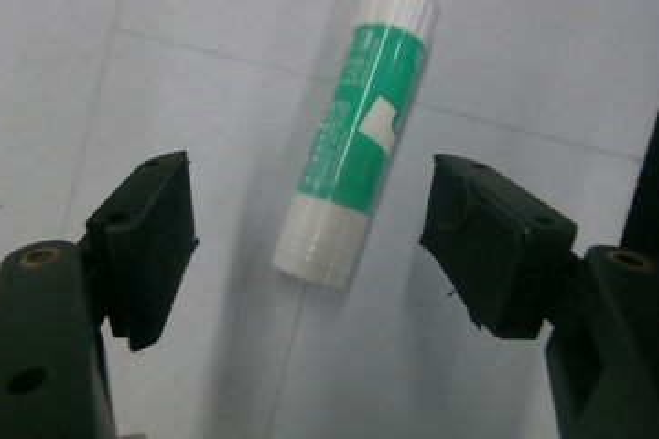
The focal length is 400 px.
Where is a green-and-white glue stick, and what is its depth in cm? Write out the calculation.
Pixel: (328, 216)
Edges: (322, 124), (391, 148)
Size in pixels = √((391 − 322)² + (148 − 124)²) = 73 px
Real size ≈ 2.3 cm
Distance = focal length × real size / size in pixels = 400 × 2.3 / 73 = 12.6 cm
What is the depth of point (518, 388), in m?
0.144
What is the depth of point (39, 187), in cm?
14.7
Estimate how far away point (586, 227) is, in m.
0.142
